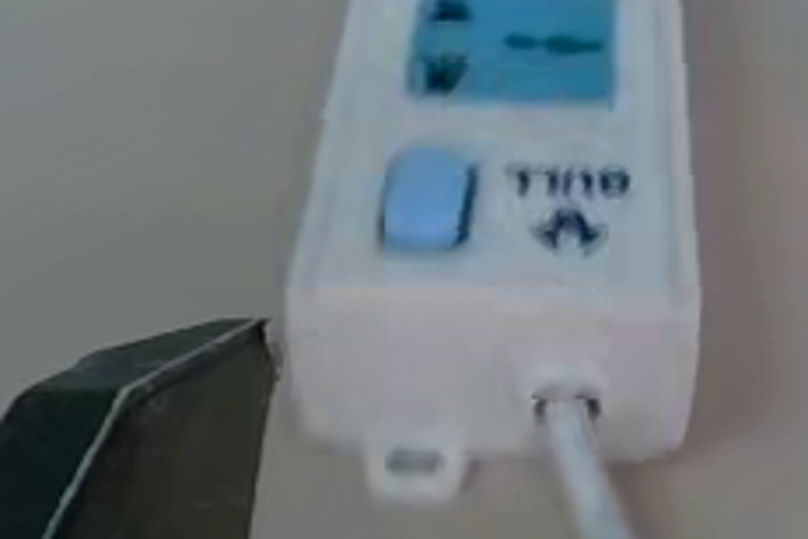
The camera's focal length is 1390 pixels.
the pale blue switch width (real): 0.011 m.
